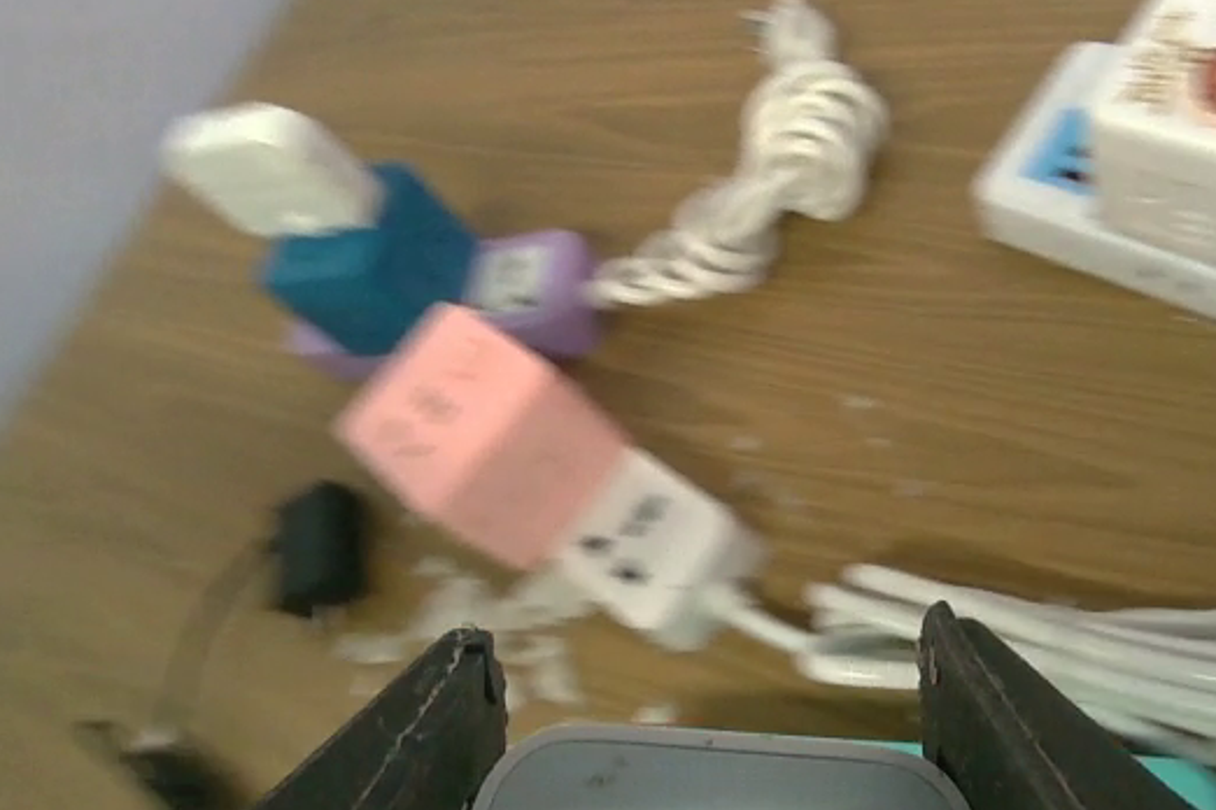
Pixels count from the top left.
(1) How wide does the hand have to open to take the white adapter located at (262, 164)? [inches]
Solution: It's about 3.0 in across.
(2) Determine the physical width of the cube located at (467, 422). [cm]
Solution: Just about 5.8 cm.
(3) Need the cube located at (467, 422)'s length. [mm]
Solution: around 83 mm
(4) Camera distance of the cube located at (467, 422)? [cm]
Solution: Approximately 28.5 cm.
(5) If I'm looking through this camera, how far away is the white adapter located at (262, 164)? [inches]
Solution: About 12.8 in from the camera.
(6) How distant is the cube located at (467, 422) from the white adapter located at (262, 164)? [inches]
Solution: The distance is about 5.1 in.
